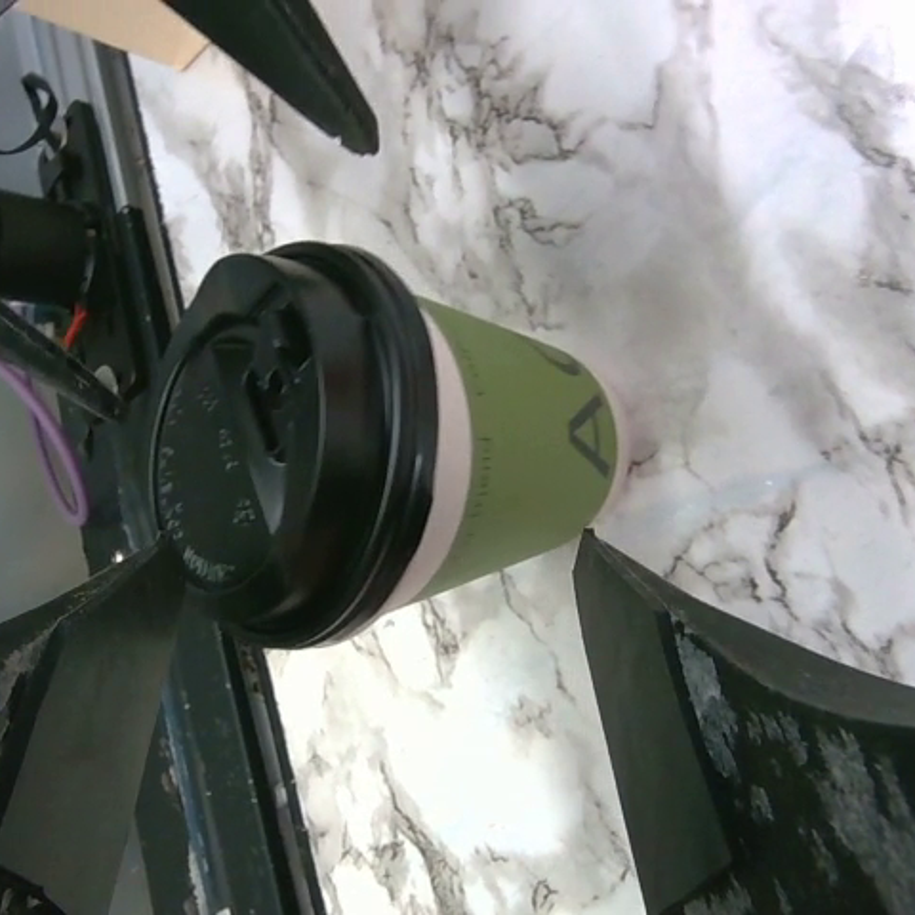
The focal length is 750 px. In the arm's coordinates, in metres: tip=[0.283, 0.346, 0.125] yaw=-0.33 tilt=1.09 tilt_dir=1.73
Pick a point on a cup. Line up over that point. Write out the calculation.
Cup: pixel (366, 447)
Spot straight below the gripper: (376, 560)
Offset right in the image: about 0.010 m
Offset up in the image: about 0.021 m
Image right, in the arm's axes = (cos(yaw), sin(yaw)) = (cos(-0.33), sin(-0.33)) = (0.946, -0.324)
Image up, in the arm's axes = (-sin(yaw), cos(yaw)) = (0.324, 0.946)
Move = offset right * image right + offset up * image up = 0.010 * (0.946, -0.324) + 0.021 * (0.324, 0.946) = (0.016, 0.017) m
Target = tip + move = (0.283, 0.346) + (0.016, 0.017) = (0.299, 0.363) m
Distance to move = sqrt(0.016^2 + 0.017^2) = 0.023 m
Already lined up (within 0.02 m)? 0.023 >= 0.02, so no
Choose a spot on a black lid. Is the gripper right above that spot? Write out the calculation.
Black lid: pixel (294, 437)
Spot straight below the gripper: (376, 560)
Offset right in the image: about -0.004 m
Offset up in the image: about 0.024 m
Image right, in the arm's axes = (cos(yaw), sin(yaw)) = (cos(-0.33), sin(-0.33)) = (0.946, -0.324)
Image up, in the arm's axes = (-sin(yaw), cos(yaw)) = (0.324, 0.946)
Move = offset right * image right + offset up * image up = -0.004 * (0.946, -0.324) + 0.024 * (0.324, 0.946) = (0.004, 0.024) m
Target = tip + move = (0.283, 0.346) + (0.004, 0.024) = (0.287, 0.370) m
Distance to move = sqrt(0.004^2 + 0.024^2) = 0.024 m
Lined up (within 0.02 m)? 0.024 >= 0.02, so no
